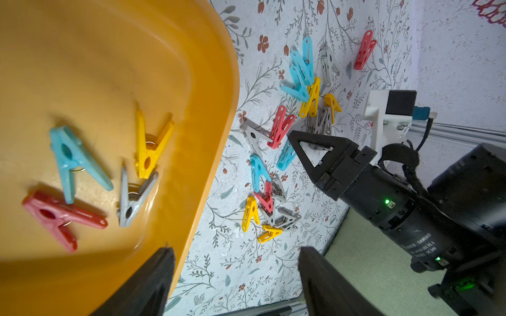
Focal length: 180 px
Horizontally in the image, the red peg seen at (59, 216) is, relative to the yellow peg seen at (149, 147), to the left.
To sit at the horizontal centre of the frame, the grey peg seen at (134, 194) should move right.
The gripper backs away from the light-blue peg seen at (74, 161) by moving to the right.
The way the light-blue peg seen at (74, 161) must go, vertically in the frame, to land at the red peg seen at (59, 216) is down.
